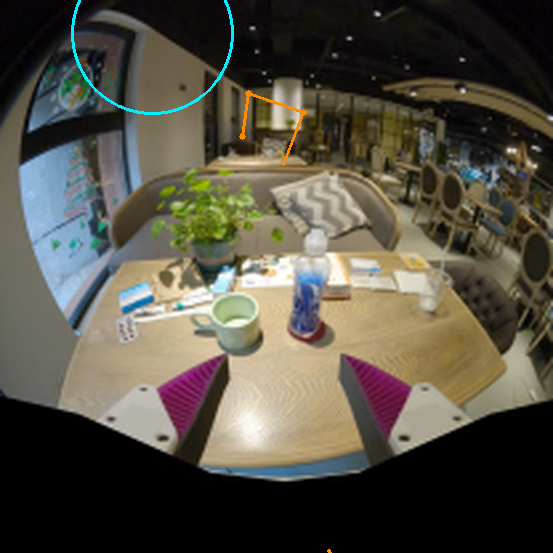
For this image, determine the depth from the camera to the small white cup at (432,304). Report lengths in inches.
Around 21.5 inches.
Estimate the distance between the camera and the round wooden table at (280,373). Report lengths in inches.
Approximately 17.0 inches.
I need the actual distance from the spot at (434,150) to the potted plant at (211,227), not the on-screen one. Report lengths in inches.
approx 286.6 inches
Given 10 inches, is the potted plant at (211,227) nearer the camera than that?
Nope.
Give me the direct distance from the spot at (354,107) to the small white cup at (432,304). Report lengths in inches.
Just about 253.3 inches.
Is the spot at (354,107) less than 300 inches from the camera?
Yep.
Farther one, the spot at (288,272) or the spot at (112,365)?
Looks like the spot at (288,272).
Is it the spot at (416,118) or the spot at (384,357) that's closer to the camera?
the spot at (384,357)
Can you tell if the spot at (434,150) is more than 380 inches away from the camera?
Nope.
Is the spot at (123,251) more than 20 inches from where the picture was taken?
Yep.
